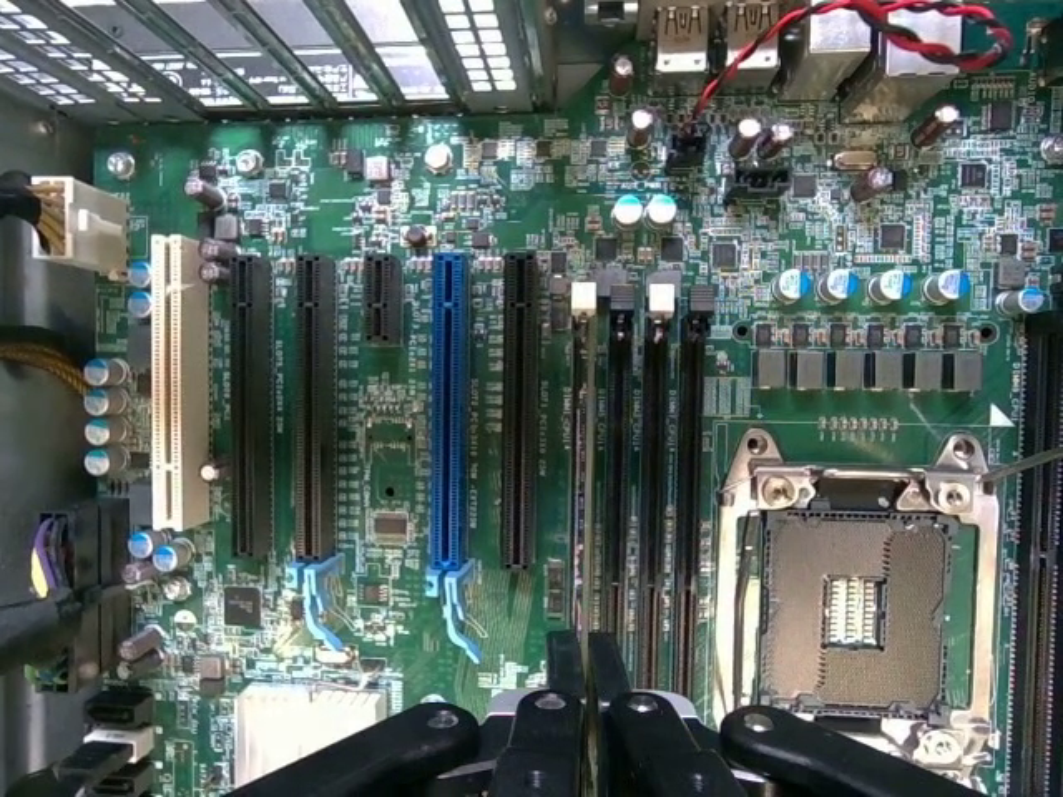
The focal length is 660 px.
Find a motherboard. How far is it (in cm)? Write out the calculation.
Location: (485, 382)
Opposite edges: (115, 424), (1040, 422)
Apparent size = √((1040 − 115)² + (424 − 422)²) = 925 px
Actual size ≈ 27.0 cm
Distance from the camera = focal length × actual size ÷ apparent size = 660 × 27.0 ÷ 925 = 19.3 cm
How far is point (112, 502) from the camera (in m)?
0.198
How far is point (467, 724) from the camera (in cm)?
9.3
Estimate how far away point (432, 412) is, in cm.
19.0
